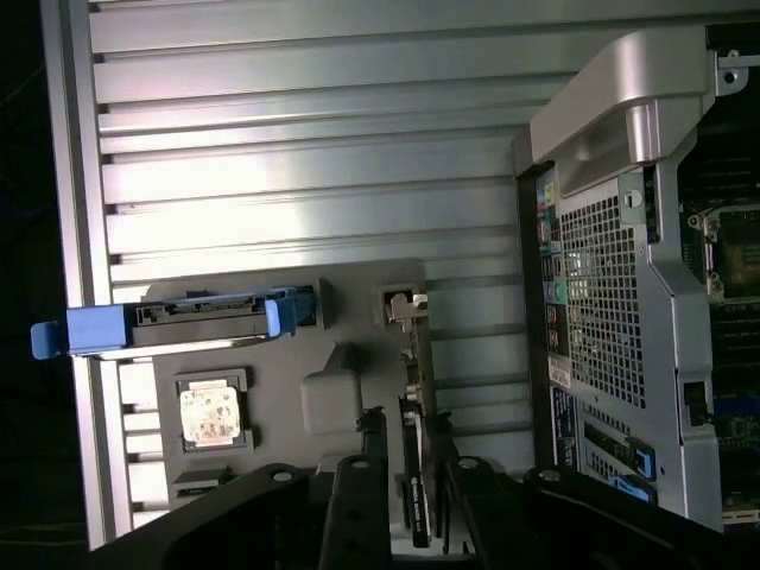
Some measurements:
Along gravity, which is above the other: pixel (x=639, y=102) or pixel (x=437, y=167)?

pixel (x=639, y=102)

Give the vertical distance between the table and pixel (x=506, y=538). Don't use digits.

thirty centimetres

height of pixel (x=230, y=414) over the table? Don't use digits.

two centimetres

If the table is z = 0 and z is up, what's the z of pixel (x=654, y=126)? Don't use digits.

sixteen centimetres

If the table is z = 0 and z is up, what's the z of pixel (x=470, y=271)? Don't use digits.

zero centimetres

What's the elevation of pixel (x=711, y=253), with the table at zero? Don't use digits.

two centimetres

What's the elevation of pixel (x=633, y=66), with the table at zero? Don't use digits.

sixteen centimetres

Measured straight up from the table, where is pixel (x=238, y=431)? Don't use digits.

two centimetres

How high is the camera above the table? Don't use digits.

thirty-seven centimetres

